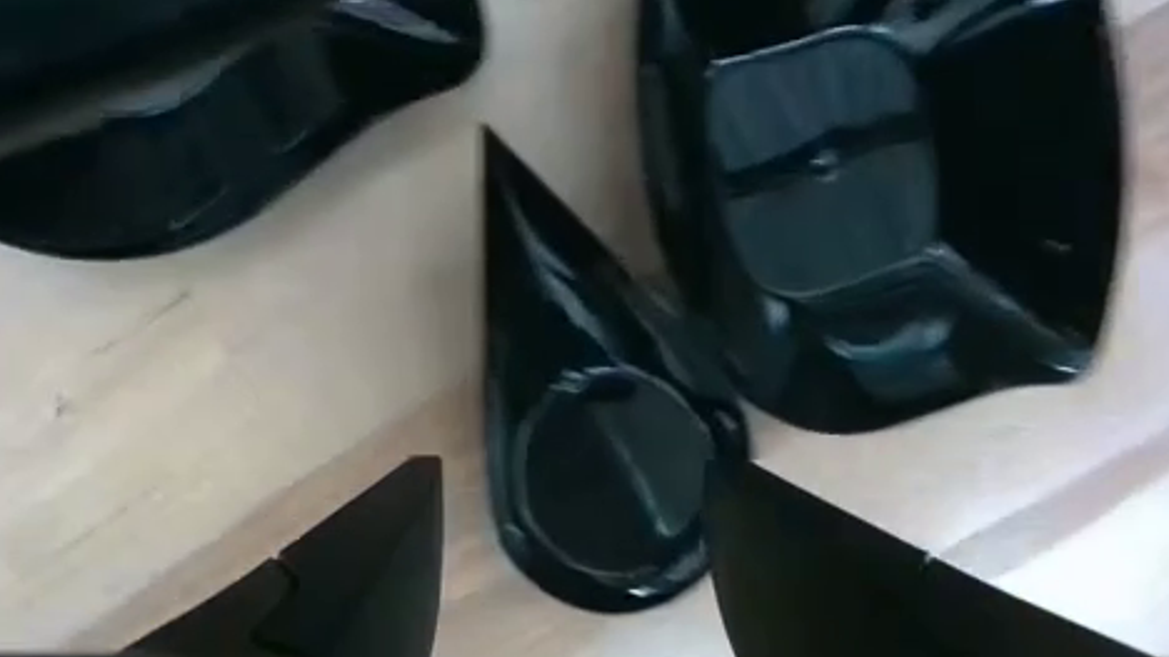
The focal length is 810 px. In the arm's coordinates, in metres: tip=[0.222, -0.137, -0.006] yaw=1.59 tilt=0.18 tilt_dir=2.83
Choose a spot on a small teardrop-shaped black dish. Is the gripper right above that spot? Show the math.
Small teardrop-shaped black dish: pixel (580, 440)
Spot straight below the gripper: (554, 435)
Gap right in the picture ≈ 0.005 m
Gap up in the picture ≈ -0.001 m
Picture right, in the arm's axes = (cos(yaw), sin(yaw)) = (cos(1.59), sin(1.59)) = (-0.019, 1.000)
Picture up, in the arm's axes = (-sin(yaw), cos(yaw)) = (-1.000, -0.019)
Move = gap right · picture right + gap up · picture up = 0.005 · (-0.019, 1.000) + (-0.001) · (-1.000, -0.019) = (0.001, 0.005) m
Goal = tip + move = (0.222, -0.137) + (0.001, 0.005) = (0.223, -0.132) m
Length of the move = √(0.001² + 0.005²) = 0.005 m
Lined up (within 0.02 m)? 0.005 < 0.02, so yes
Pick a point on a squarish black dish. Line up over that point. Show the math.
Squarish black dish: pixel (875, 163)
Spot straight below the gripper: (554, 435)
Gap right in the picture ≈ 0.054 m
Gap up in the picture ≈ 0.046 m
Picture right, in the arm's axes = (cos(yaw), sin(yaw)) = (cos(1.59), sin(1.59)) = (-0.019, 1.000)
Picture up, in the arm's axes = (-sin(yaw), cos(yaw)) = (-1.000, -0.019)
Move = gap right · picture right + gap up · picture up = 0.054 · (-0.019, 1.000) + 0.046 · (-1.000, -0.019) = (-0.047, 0.053) m
Goal = tip + move = (0.222, -0.137) + (-0.047, 0.053) = (0.175, -0.084) m
Length of the move = √((-0.047)² + 0.053²) = 0.071 m
Lined up before the move (within 0.02 m)? 0.071 ≥ 0.02, so no
